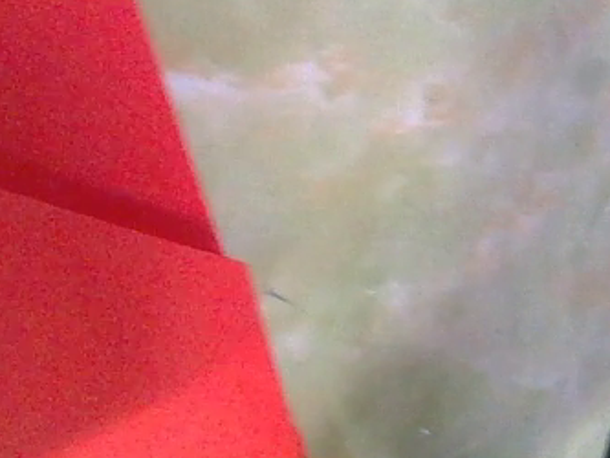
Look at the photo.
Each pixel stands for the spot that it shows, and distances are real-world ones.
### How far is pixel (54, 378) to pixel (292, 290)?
Roughly 5.0 centimeters in a straight line.

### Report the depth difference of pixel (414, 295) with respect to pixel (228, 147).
It's 4.3 centimeters farther away.

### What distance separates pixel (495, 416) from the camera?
That's 19.8 centimeters.

